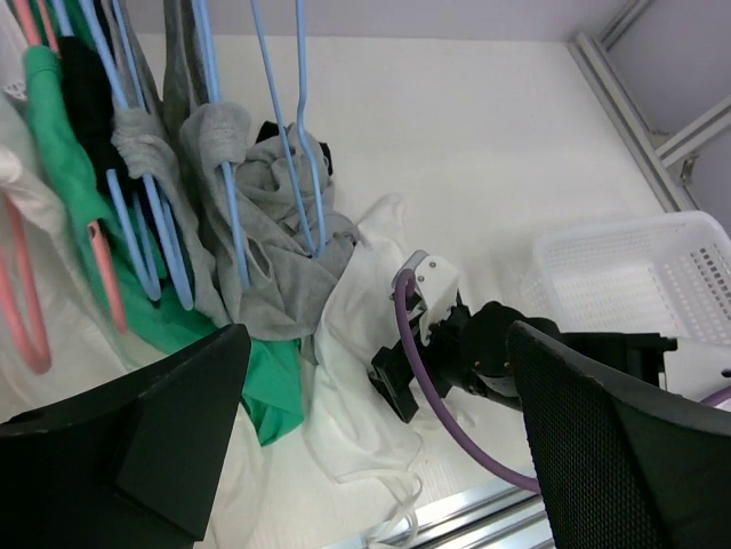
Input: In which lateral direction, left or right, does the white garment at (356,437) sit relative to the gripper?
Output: Left
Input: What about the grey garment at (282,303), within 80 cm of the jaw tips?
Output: Yes
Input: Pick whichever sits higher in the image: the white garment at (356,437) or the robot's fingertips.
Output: The robot's fingertips
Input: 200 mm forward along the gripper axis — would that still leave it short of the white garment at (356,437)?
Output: No
